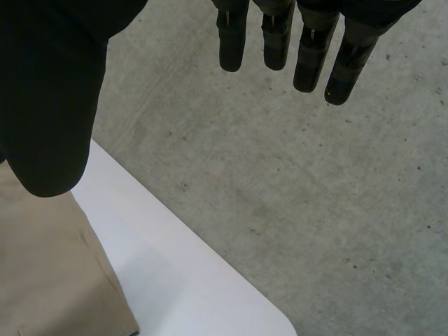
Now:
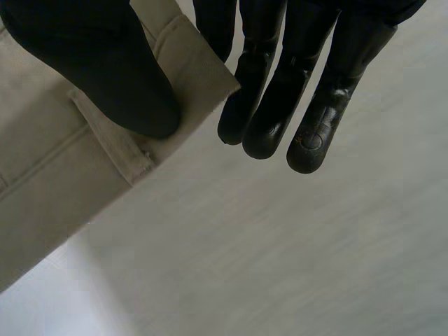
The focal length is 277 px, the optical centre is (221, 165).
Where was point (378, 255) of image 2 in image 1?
[428, 129]
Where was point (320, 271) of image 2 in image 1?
[373, 159]
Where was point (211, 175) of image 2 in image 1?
[250, 102]
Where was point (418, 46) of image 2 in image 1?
out of view
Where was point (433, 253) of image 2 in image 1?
out of view
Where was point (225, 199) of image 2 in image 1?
[268, 119]
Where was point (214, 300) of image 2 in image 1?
[282, 207]
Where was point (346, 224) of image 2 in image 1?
[389, 108]
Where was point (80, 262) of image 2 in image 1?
[164, 206]
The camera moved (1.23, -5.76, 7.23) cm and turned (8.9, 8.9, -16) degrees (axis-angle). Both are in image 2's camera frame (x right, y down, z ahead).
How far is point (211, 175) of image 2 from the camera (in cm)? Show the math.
Match in image 1: (250, 102)
Lens distortion: small
Without the rotation = (250, 102) rotated by (-8.9, -8.9, 16) degrees = (217, 150)
Parallax in y = 150 - 175 = -25 px
Pixels from centre = 150 - 165 = -15 px
Depth = (focal length · move down - pixels from centre · move ahead) / parallax = (277 · (-5.76) - (-15) · 7.23) / (-25) = (-1595.52 - (-108.45)) / (-25) = -1487.07 / (-25) = 59.5 cm
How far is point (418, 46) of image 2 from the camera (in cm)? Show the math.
Match in image 1: out of view, so can't triangulate
Depth ≈ 58.9 cm
